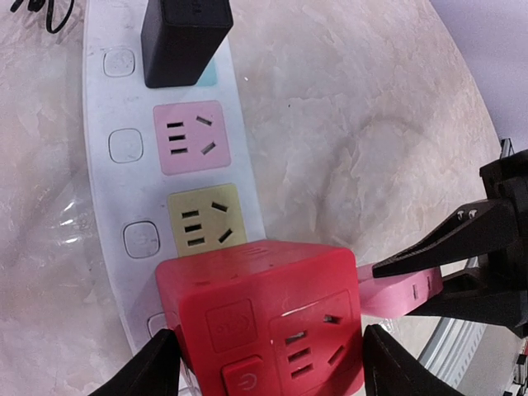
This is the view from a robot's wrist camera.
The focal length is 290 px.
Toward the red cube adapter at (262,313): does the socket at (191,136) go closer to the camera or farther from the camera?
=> closer
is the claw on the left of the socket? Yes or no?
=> no
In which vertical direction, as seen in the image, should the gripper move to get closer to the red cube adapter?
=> up
